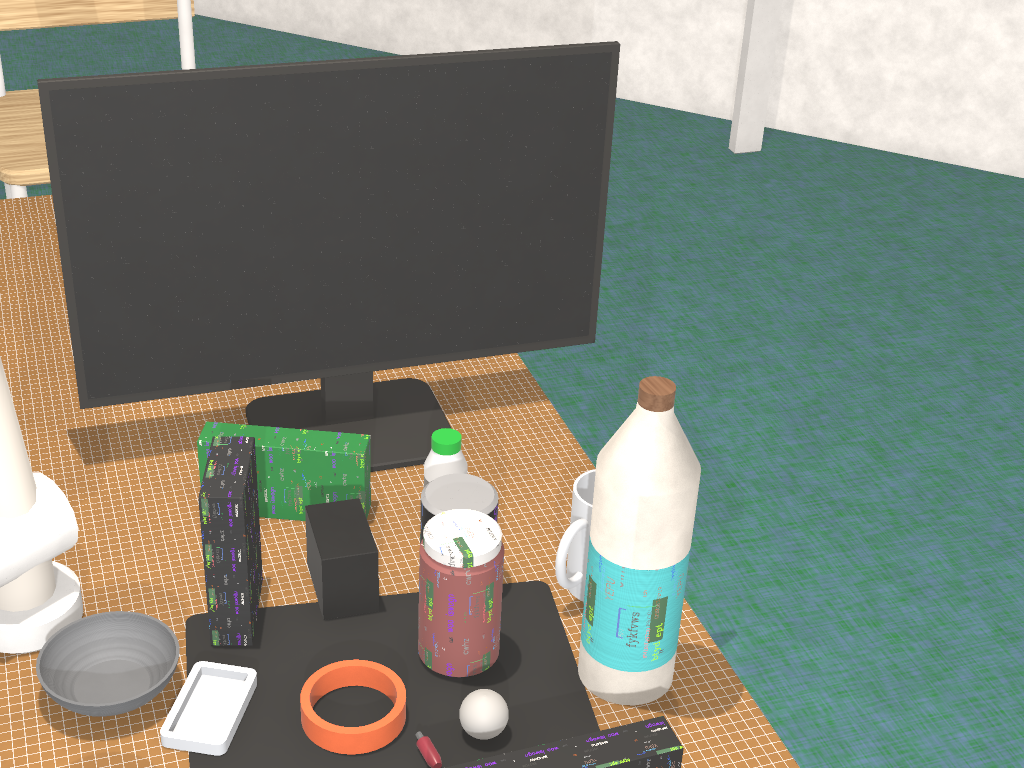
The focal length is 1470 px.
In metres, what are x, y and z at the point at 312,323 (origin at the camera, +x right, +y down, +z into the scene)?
(-0.215, -0.065, 1.581)

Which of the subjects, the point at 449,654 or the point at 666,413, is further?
the point at 449,654

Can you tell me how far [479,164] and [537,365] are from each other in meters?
1.492

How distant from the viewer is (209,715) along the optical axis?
1.281m

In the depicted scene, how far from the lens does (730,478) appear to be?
8.884 ft

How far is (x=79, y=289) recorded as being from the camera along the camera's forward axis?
147.6 cm

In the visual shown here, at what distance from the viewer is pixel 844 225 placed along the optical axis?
3672mm

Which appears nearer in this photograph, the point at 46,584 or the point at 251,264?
the point at 46,584

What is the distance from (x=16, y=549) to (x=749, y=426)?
1813 mm

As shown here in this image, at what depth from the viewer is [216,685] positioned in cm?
131.3

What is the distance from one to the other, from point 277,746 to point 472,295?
0.574m

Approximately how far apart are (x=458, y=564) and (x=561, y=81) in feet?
1.793

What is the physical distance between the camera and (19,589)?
132.6cm

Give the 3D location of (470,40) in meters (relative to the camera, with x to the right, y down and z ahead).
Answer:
(-0.127, -1.050, 4.482)

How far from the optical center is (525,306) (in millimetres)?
1657

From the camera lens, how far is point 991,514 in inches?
104.23

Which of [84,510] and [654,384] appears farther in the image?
[84,510]

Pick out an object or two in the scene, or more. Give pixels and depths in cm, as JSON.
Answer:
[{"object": "box", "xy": [342, 558], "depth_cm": 136.5}, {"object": "plug", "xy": [428, 751], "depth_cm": 124.4}]
